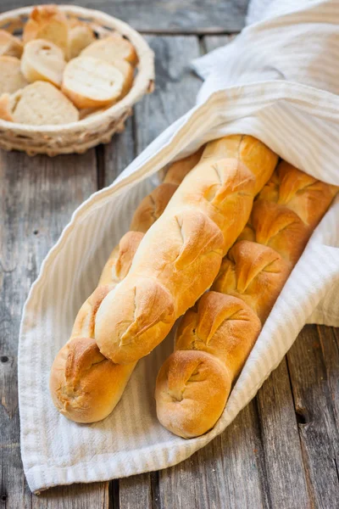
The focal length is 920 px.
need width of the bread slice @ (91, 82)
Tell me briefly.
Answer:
6.8 centimeters, roughly.
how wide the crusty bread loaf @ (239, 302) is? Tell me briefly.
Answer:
About 5.2 centimeters across.
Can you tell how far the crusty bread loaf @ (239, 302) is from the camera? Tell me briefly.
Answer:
Around 82.8 centimeters.
